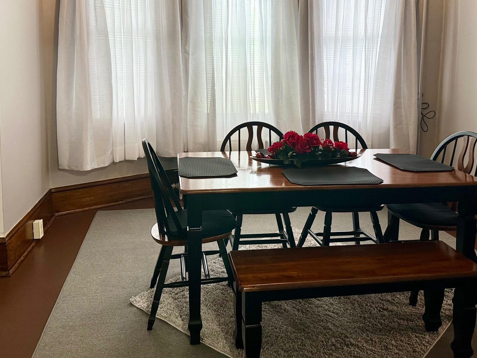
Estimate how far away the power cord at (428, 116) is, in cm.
444.0
